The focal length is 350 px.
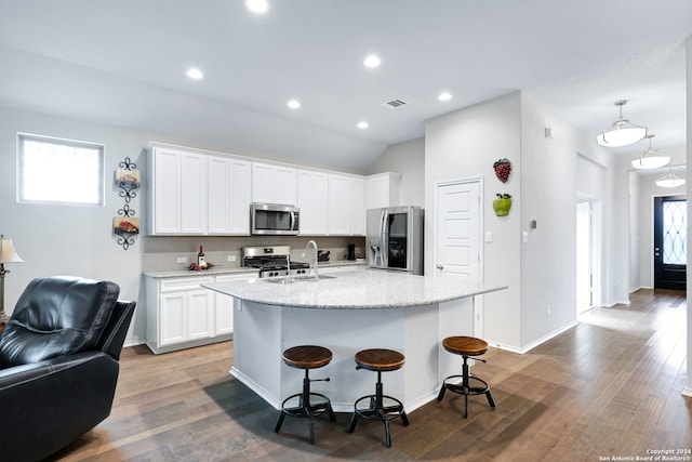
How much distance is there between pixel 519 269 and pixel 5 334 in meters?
4.65

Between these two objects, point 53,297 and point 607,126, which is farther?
point 607,126

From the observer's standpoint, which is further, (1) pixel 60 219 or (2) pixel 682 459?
(1) pixel 60 219

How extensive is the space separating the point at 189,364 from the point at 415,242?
3307mm

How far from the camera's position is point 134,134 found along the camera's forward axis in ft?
14.5

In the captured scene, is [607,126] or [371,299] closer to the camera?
[371,299]

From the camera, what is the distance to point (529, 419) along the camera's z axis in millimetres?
2584

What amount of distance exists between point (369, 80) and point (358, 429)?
131 inches

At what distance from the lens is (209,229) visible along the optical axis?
469 centimetres

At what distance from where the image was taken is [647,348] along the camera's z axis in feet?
13.8

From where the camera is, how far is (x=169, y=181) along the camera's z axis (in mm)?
4352

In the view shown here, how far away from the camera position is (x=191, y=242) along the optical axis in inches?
190

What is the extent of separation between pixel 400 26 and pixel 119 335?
310 centimetres

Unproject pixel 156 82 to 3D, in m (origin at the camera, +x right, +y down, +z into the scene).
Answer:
(-2.08, -1.62, 3.80)

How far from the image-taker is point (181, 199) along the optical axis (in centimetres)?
446

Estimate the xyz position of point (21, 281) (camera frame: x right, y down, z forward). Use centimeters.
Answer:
(-352, 55, 376)

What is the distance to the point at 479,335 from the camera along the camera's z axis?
4.41m

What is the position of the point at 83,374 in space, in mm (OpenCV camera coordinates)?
(-1573, 863, 2084)

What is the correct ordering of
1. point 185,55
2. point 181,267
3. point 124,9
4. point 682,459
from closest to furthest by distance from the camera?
point 682,459 → point 124,9 → point 185,55 → point 181,267

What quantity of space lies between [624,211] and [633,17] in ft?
17.8

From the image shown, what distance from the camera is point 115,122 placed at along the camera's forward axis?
14.0ft

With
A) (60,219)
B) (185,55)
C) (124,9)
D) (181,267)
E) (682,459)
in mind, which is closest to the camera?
(682,459)

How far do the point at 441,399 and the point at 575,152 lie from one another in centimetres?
448
